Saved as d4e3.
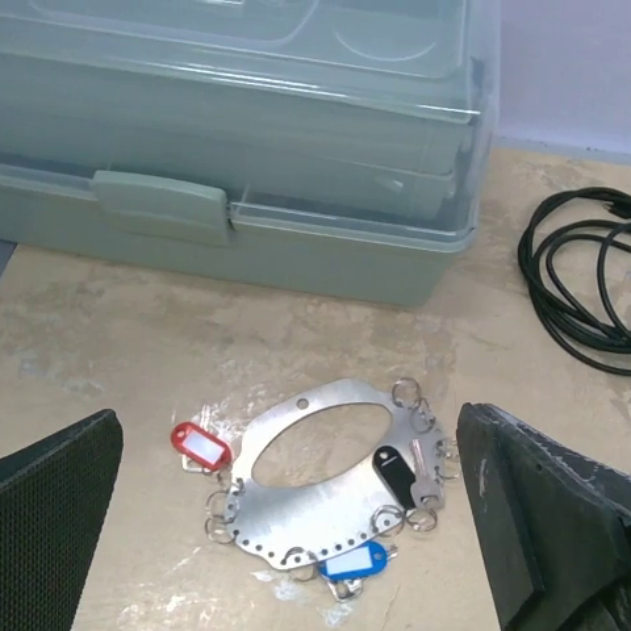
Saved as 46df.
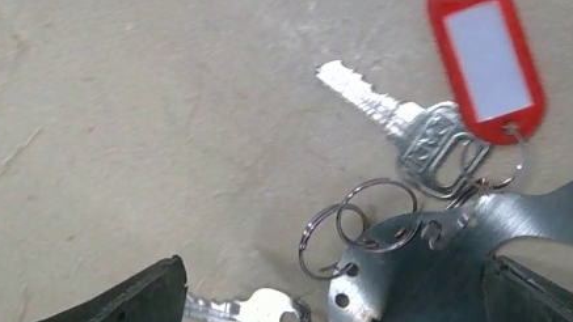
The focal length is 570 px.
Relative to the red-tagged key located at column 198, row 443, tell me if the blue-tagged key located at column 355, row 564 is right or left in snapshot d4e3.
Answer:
right
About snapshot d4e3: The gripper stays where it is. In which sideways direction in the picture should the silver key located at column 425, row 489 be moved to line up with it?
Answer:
left
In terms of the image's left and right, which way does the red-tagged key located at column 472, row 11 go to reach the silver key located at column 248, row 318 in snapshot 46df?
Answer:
left
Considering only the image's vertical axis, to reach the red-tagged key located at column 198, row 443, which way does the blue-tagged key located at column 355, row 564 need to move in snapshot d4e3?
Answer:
up
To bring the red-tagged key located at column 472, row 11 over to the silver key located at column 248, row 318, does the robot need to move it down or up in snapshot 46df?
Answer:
down
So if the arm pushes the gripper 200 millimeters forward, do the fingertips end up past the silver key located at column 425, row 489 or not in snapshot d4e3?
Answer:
Yes
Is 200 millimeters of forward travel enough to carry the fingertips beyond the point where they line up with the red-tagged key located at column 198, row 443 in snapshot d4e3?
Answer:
Yes
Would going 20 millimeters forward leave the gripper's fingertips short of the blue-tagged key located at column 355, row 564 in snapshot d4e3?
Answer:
Yes
